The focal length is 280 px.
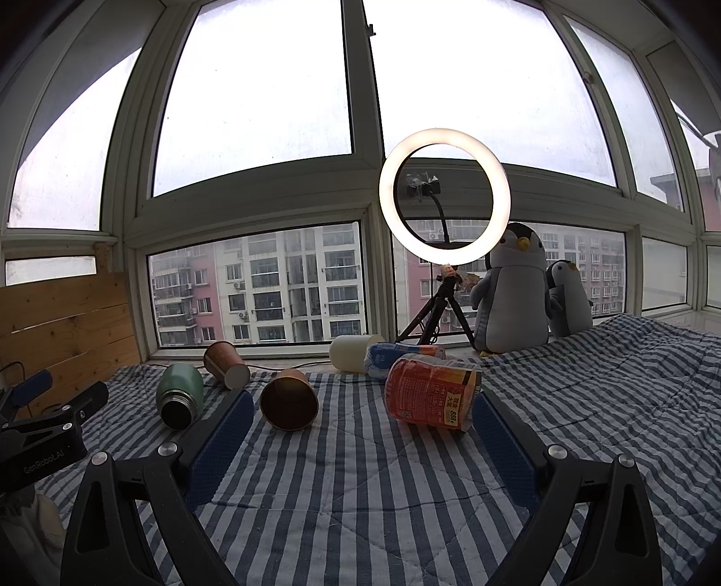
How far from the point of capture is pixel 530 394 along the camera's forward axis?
1.105 feet

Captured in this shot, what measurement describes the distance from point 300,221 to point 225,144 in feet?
1.046

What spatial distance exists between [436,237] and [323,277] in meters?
0.283

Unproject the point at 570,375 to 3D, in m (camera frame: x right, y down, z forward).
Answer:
(0.360, 0.133, 0.362)

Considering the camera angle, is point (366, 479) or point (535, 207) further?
point (535, 207)

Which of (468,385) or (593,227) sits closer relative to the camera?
(468,385)

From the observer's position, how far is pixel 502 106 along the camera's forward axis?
60.8 cm

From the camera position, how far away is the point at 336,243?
664 mm

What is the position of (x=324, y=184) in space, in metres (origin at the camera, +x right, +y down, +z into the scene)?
(-0.079, -0.241, 0.581)

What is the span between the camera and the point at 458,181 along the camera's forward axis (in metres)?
0.559

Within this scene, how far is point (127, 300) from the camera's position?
593mm

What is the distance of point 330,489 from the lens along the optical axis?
20.9 centimetres

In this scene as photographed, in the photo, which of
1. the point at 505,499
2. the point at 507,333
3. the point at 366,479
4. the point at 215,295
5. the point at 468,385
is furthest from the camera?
the point at 215,295

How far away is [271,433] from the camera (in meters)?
0.306

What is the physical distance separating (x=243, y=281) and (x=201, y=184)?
28.2 centimetres

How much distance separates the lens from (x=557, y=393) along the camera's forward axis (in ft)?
1.051

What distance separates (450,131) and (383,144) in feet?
0.783

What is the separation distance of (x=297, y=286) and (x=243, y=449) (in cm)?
45.6

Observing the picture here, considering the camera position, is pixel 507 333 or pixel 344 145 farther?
pixel 344 145

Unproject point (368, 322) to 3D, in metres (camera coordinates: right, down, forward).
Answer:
(0.019, 0.069, 0.660)

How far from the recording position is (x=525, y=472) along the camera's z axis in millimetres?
58

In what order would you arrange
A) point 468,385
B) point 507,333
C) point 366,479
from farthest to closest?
1. point 507,333
2. point 468,385
3. point 366,479

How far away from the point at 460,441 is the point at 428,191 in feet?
1.514
